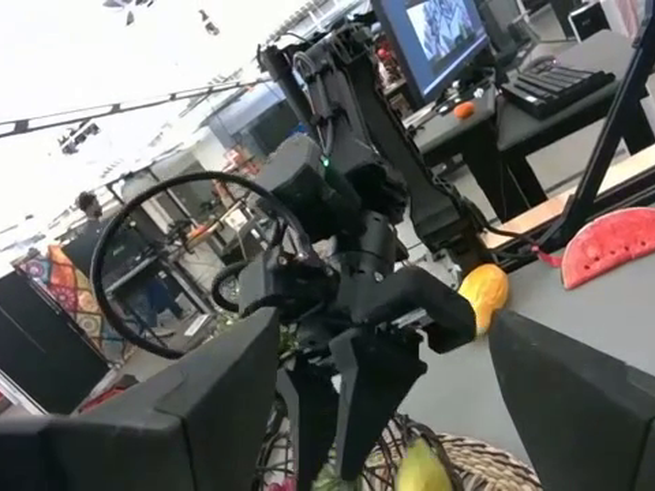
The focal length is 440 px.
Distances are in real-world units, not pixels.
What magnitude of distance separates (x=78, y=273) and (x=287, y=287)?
4.315m

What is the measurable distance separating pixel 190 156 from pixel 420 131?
4.122 m

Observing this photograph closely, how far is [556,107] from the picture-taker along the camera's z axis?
0.908 m

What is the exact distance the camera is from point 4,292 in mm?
3779

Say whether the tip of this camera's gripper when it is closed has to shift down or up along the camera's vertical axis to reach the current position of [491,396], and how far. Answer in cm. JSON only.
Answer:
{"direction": "down", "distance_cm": 14.2}

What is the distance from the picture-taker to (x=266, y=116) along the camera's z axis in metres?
5.032

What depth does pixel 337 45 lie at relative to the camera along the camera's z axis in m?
0.482

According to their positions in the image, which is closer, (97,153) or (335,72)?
(335,72)

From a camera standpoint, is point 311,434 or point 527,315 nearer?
point 311,434

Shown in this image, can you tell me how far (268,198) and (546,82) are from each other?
3.215 feet

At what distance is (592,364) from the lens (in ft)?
0.236

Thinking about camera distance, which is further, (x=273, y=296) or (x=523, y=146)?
(x=523, y=146)

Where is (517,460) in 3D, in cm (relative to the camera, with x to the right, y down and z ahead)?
(16.9, 19.1, 38.1)

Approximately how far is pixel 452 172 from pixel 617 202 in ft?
1.509

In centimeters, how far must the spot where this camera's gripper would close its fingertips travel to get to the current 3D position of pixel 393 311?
14.1

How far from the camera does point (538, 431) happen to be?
0.083m

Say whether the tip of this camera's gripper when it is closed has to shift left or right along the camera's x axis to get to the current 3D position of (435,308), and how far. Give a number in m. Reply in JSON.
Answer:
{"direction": "right", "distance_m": 0.045}

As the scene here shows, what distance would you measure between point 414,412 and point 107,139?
4.804 meters

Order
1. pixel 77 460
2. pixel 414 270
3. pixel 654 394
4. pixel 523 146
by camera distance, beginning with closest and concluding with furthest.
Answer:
pixel 77 460 → pixel 654 394 → pixel 414 270 → pixel 523 146

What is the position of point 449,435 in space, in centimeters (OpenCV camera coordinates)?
(12.7, 19.8, 45.0)

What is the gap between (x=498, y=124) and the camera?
1.081 m

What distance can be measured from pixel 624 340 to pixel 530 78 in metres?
0.929

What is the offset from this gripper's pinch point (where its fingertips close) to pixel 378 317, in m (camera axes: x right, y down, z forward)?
(0.015, 0.021, 0.144)

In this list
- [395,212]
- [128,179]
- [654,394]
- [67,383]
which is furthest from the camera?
[128,179]

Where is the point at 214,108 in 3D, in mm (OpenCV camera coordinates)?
(-1218, -1489, 4859)

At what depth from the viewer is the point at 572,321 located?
480mm

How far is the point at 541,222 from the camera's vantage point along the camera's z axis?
26.44 inches
